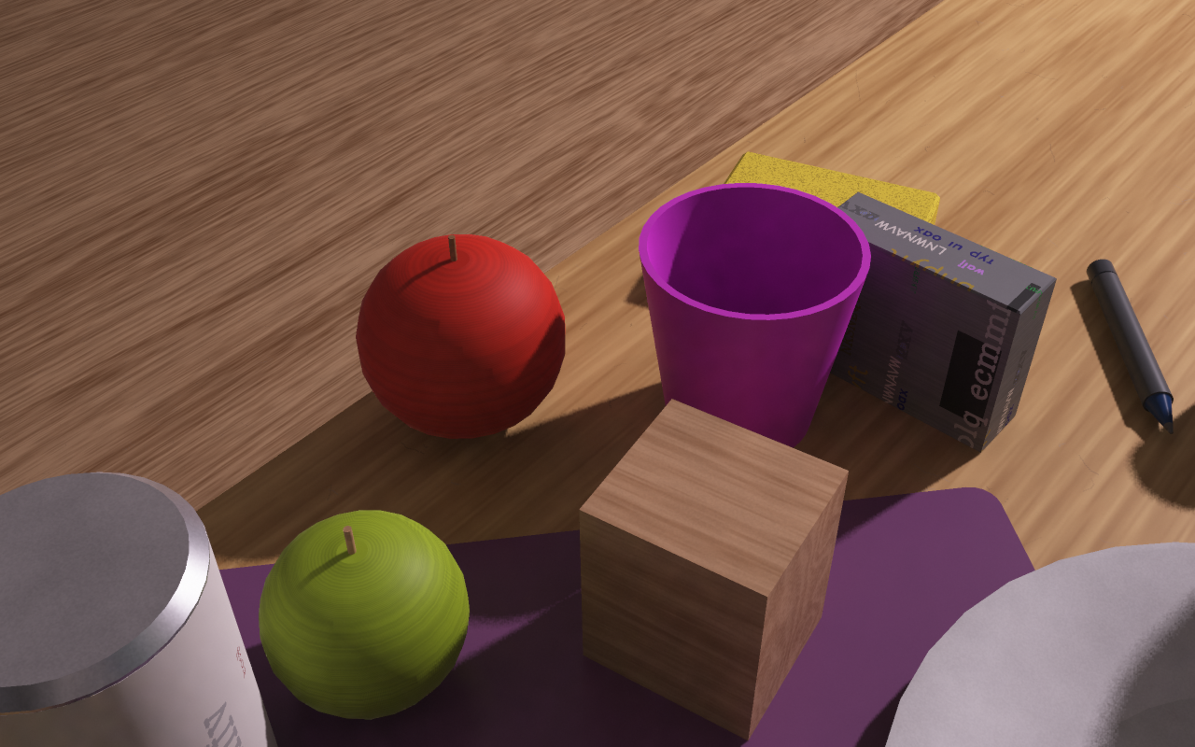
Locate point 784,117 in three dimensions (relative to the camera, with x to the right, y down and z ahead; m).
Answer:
(0.103, -0.141, 0.676)

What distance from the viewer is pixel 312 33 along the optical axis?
235.1 cm

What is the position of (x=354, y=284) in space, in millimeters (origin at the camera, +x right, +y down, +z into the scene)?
(-349, -128, 1769)

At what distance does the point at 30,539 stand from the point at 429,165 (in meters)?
1.74

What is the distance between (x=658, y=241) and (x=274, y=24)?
6.927 ft

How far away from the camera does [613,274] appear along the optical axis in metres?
0.57

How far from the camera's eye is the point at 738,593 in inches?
13.62

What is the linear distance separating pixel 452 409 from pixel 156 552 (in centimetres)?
16.1

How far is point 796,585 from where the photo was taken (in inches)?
14.51

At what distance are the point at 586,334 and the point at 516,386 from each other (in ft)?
0.30

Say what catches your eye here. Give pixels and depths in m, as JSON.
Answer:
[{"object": "cup", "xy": [751, 274], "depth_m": 0.498}, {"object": "block", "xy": [708, 563], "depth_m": 0.349}]

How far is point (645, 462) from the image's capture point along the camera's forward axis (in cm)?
37.8

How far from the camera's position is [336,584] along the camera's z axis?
36.2 centimetres

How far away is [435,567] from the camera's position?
14.80 inches

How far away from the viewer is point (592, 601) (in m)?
0.39

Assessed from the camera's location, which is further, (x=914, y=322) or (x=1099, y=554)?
(x=914, y=322)

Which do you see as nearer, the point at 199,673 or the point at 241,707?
the point at 199,673

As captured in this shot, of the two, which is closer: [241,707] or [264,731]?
[241,707]
